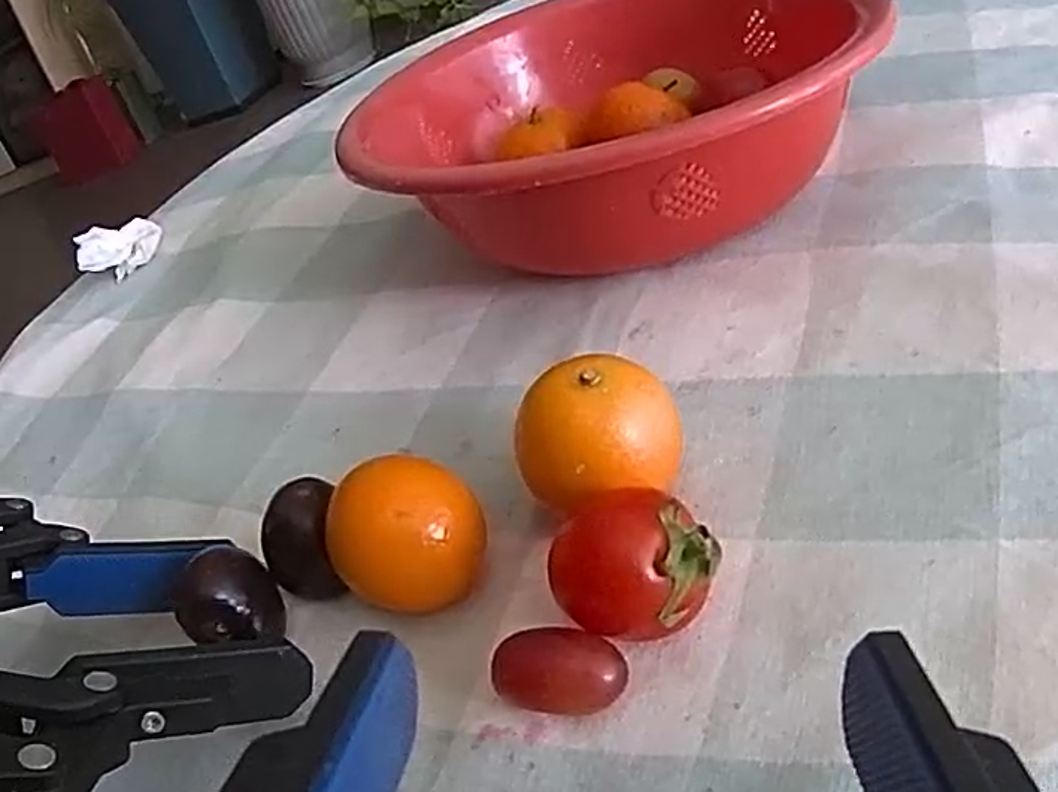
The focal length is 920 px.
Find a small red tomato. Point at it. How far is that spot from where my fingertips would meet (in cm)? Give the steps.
Where the fingertips would meet: at (629, 669), depth ≈ 12.9 cm
Small red tomato: at (631, 563), depth ≈ 17.1 cm
Ahead = object depth - fingertip depth = 17.1 - 12.9 = 4.2 cm
Right of the fingertips ≈ 0.1 cm
Down from the fingertips ≈ -0.9 cm
Total distance = √(ahead² + right² + down²) = √(4.2² + 0.1² + (-0.9)²) = 4.3 cm
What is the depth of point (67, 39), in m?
2.506
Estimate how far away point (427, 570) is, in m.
0.193
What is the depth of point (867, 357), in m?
0.232
